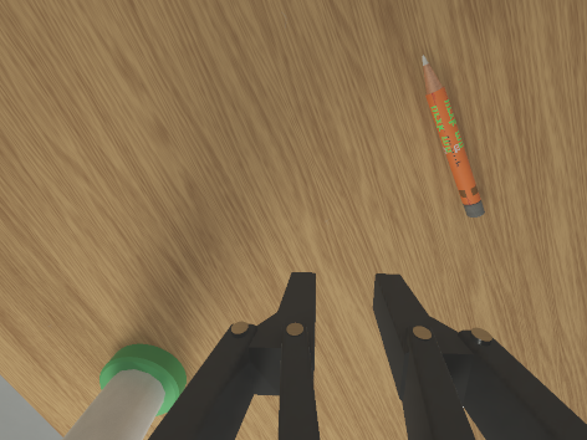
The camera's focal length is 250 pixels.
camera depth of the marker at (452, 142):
7.8 inches.
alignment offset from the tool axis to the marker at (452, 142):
Right: 3.6 inches; up: 2.1 inches.
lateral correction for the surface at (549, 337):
Right: 9.0 inches.
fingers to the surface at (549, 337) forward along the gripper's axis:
5.4 inches.
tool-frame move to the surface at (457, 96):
Right: 3.8 inches; up: 3.4 inches; forward: 5.2 inches.
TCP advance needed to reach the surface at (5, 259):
5.1 inches.
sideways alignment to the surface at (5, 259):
Left: 13.0 inches.
